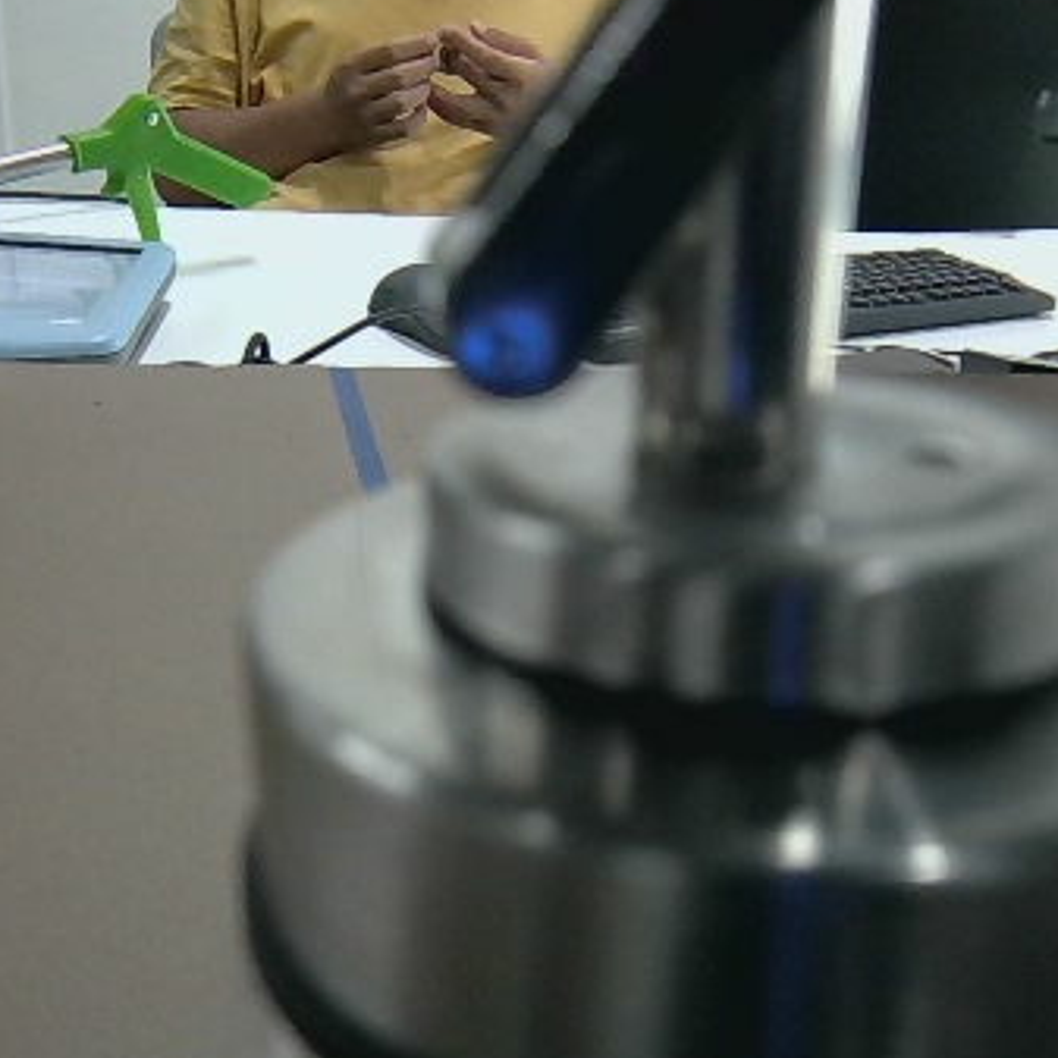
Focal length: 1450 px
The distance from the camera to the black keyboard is 43 inches.
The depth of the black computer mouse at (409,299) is 38 inches.
